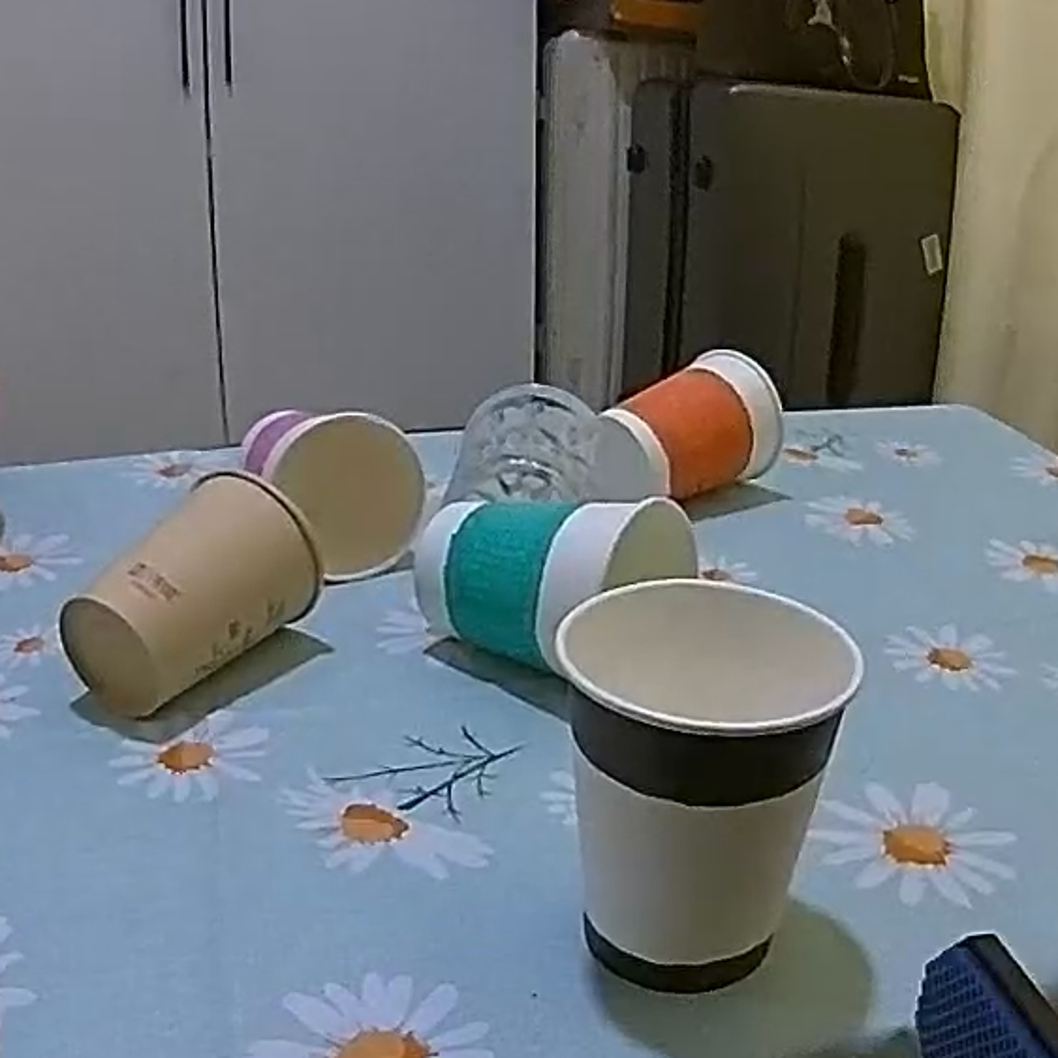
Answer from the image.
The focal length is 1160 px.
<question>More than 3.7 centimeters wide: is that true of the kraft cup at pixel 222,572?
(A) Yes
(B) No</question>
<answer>A</answer>
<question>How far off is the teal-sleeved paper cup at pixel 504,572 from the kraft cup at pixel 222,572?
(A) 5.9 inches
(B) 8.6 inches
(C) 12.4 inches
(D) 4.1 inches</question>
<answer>D</answer>
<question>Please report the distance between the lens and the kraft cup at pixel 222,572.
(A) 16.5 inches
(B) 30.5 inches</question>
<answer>A</answer>
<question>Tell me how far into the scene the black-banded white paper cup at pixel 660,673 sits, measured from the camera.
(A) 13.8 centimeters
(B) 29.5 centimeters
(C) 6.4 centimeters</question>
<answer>B</answer>
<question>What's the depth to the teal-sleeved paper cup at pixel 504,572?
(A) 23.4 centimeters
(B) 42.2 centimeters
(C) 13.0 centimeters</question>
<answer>B</answer>
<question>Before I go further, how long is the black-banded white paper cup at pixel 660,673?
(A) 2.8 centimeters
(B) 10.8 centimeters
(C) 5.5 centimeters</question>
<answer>B</answer>
